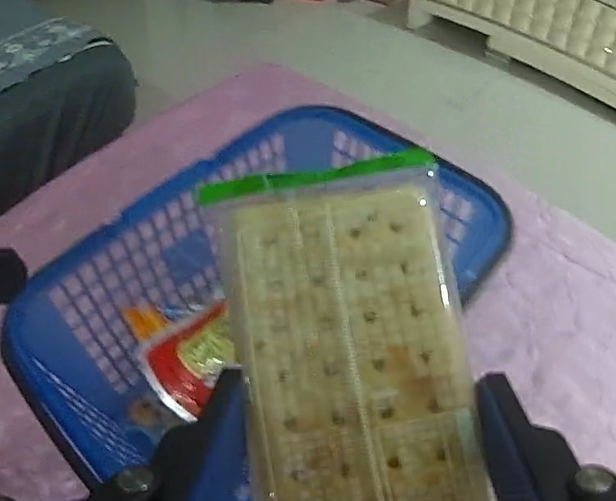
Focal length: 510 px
- So how far is the surface at (308, 16) from the basket seen at (477, 220)?
- 163.4 cm.
- the surface at (25, 338) vs the surface at (185, 176), which is further away
- The surface at (185, 176).
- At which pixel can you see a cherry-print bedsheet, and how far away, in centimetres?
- Cherry-print bedsheet not visible.
